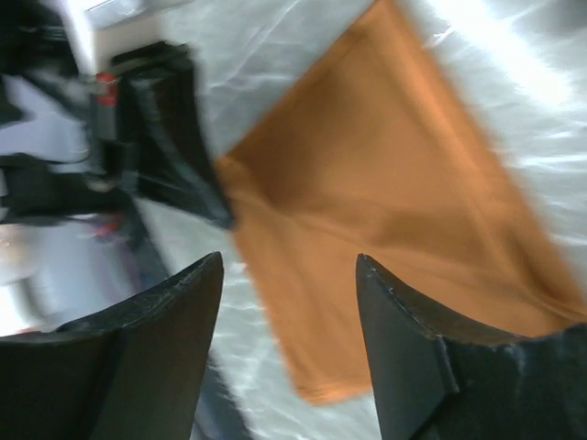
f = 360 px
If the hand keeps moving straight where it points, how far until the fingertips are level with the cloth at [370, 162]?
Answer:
Approximately 11.9 centimetres.
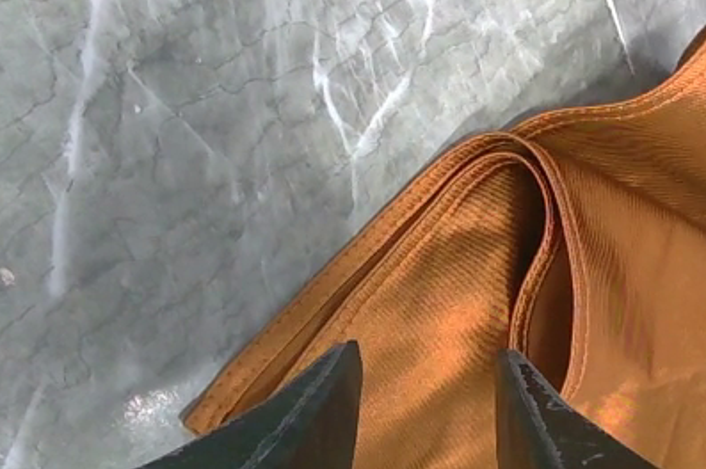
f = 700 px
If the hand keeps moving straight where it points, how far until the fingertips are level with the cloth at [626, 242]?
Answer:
Approximately 7.7 centimetres.
